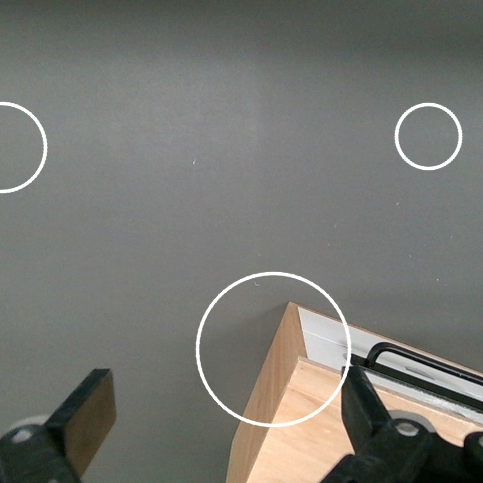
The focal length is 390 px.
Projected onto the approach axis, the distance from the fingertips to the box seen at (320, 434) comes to 22.3 centimetres.
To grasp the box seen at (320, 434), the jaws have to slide right.
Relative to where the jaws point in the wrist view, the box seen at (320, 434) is 15.2 centimetres down.
